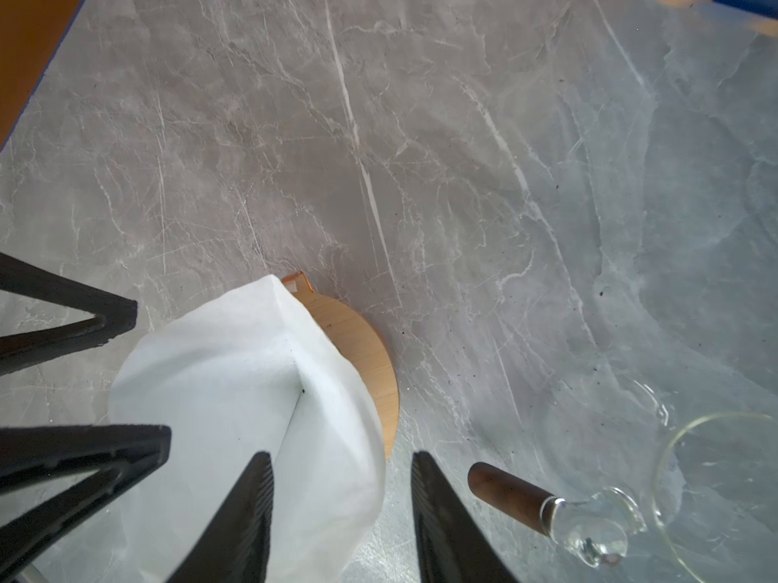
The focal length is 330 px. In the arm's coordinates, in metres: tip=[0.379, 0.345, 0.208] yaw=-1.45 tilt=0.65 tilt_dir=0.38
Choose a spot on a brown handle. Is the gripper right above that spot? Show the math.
Brown handle: at (500, 488)
Spot straight below the gripper: (375, 404)
Gap right in the image ≈ 0.073 m
Gap up in the image ≈ -0.053 m
Image right, in the arm's axes = (cos(yaw), sin(yaw)) = (cos(-1.45), sin(-1.45)) = (0.121, -0.993)
Image up, in the arm's axes = (-sin(yaw), cos(yaw)) = (0.993, 0.121)
Move = gap right × image right + gap up × image up = 0.073 × (0.121, -0.993) + (-0.053) × (0.993, 0.121) = (-0.044, -0.079) m
New position = tip + move = (0.379, 0.345) + (-0.044, -0.079) = (0.335, 0.266) m
Distance to move = √((-0.044)² + (-0.079)²) = 0.090 m
Lined up (within 0.02 m)? 0.090 ≥ 0.02, so no
